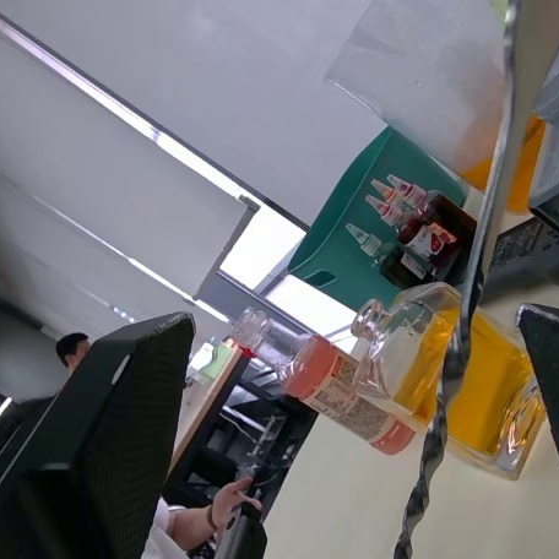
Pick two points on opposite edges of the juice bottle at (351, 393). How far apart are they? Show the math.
Physical size ≈ 19.1 cm
Opposite edges: (236, 323), (414, 432)
Apparent size = sqrt((414 - 236)^2 + (432 - 323)^2) = 209 px
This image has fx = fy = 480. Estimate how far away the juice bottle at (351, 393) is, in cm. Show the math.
Distance = focal length * physical size / apparent size = 480 * 19.1 / 209 = 43.9 cm
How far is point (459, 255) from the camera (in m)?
0.514
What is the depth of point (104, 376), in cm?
6.6
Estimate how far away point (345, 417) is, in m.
0.438
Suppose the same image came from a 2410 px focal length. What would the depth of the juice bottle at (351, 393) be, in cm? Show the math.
Distance = focal length * physical size / apparent size = 2410 * 19.1 / 209 = 220.2 cm
